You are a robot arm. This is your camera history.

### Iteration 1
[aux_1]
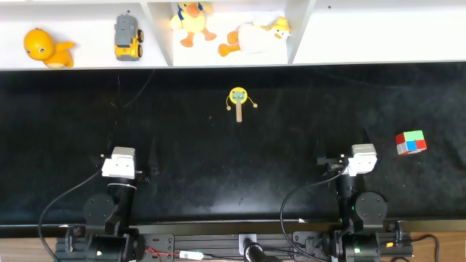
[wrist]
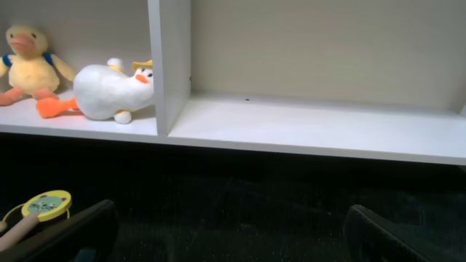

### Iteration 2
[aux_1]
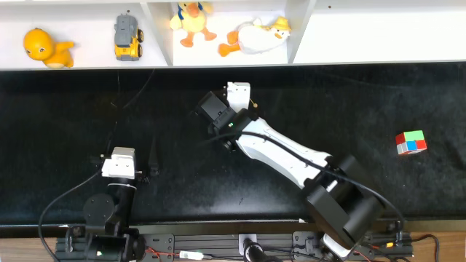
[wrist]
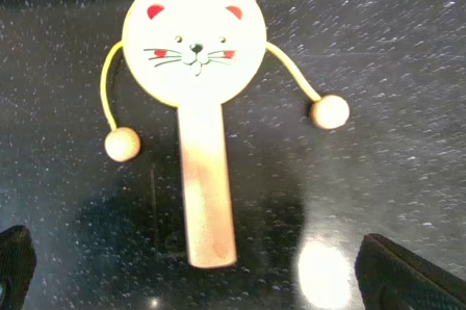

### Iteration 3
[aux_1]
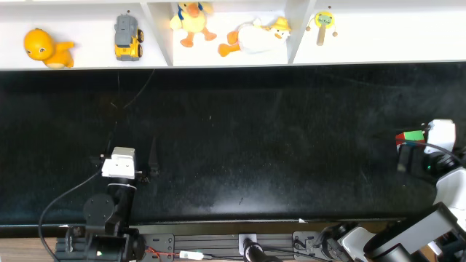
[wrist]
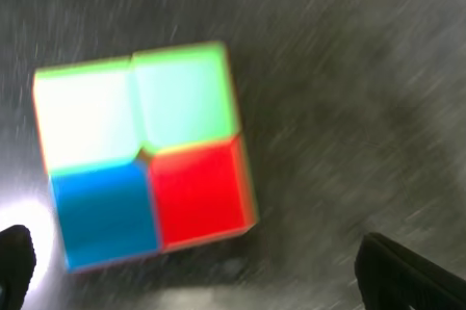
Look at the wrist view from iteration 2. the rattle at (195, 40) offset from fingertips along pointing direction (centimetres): 4.4
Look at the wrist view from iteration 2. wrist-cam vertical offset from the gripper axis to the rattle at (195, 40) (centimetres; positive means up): 4.6
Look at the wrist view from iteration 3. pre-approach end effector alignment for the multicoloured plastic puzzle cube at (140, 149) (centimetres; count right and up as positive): [-1.4, 2.9]
